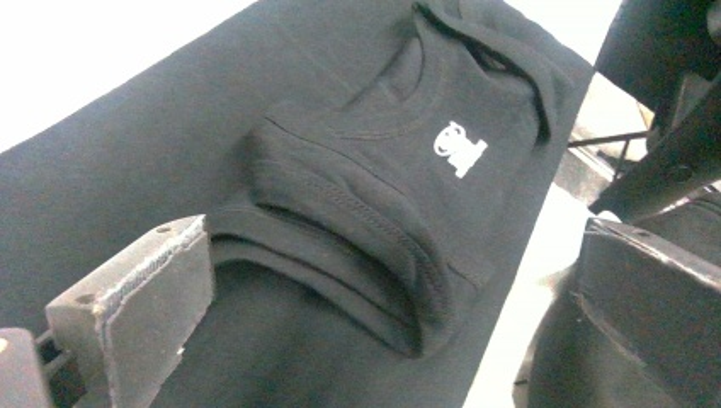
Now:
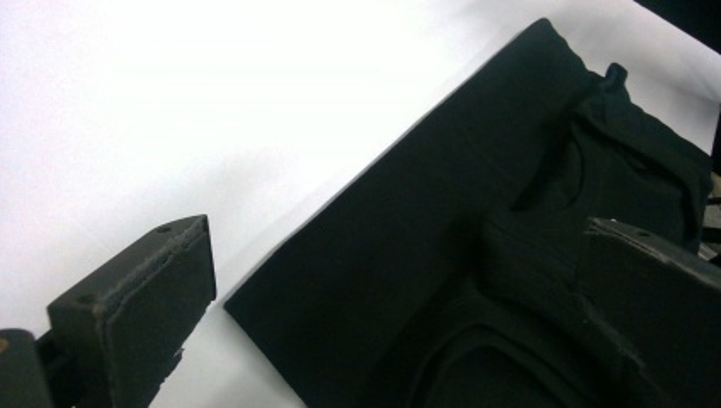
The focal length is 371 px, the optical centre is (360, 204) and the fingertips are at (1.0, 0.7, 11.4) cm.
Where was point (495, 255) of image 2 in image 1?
[266, 156]
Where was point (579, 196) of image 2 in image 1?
[411, 96]
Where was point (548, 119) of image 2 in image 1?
[403, 18]
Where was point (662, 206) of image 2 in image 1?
[510, 107]
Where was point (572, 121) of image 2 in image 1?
[416, 14]
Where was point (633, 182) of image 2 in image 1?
[479, 81]
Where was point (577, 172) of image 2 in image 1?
[414, 70]
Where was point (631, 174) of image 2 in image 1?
[478, 72]
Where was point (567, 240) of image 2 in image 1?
[380, 143]
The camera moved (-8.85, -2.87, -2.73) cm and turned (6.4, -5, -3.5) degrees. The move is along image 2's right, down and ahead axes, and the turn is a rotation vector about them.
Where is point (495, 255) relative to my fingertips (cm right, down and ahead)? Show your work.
Same point in image 1: (266, 156)
Lens distortion: small
Corrected for the turn = (266, 156) rotated by (-6.4, 5, 3.5) degrees = (302, 194)
Parallax in x = 302 − 495 = -193 px
Pixels from centre = 302 − 360 = -58 px
Depth = (focal length × move right − pixels from centre × move ahead) / parallax = (371 × (-8.85) − (-58) × (-2.73)) / (-193) = (-3283.35 − 158.34) / (-193) = -3441.69 / (-193) = 17.8 cm
Right of the camera = (x − centre x) × depth / focal length = (495 − 360) × 17.8 / 371 = 6.5 cm
Down from the camera = (y − centre y) × depth / focal length = (255 − 204) × 17.8 / 371 = 2.4 cm
From the fingertips = (right, down, depth) − fingertips = (6.5, 2.4, 17.8) − (1.0, 0.7, 11.4) = (5.5, 1.7, 6.4) cm
If I closed now, would that point be between the fingertips? no
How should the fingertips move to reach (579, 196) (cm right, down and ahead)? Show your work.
Same point in image 1: (411, 96)
Lens distortion: small
Corrected for the turn = (411, 96) rotated by (-6.4, 5, 3.5) degrees = (448, 143)
Parallax in x = 448 − 579 = -131 px
Pixels from centre = 448 − 360 = 88 px
Depth = (focal length × move right − pixels from centre × move ahead) / parallax = (371 × (-8.85) − 88 × (-2.73)) / (-131) = (-3283.35 − (-240.24)) / (-131) = -3043.11 / (-131) = 23.2 cm
Right of the camera = (x − centre x) × depth / focal length = (579 − 360) × 23.2 / 371 = 13.7 cm
Down from the camera = (y − centre y) × depth / focal length = (196 − 204) × 23.2 / 371 = -0.5 cm
From the fingertips = (right, down, depth) − fingertips = (13.7, -0.5, 23.2) − (1.0, 0.7, 11.4) = (12.7, -1.2, 11.8) cm
If I closed now, would that point be between the fingertips? no
